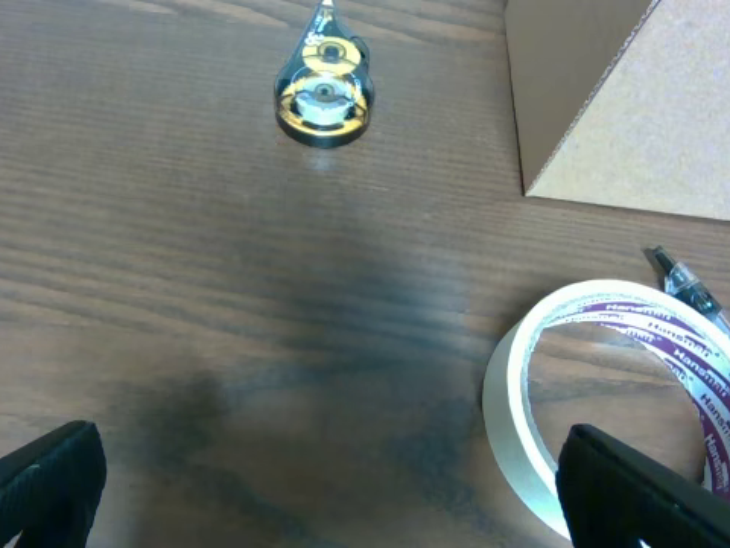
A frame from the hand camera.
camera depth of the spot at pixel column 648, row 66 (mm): 165
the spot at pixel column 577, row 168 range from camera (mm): 212
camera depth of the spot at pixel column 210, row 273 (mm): 193
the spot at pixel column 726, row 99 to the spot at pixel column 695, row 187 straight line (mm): 51
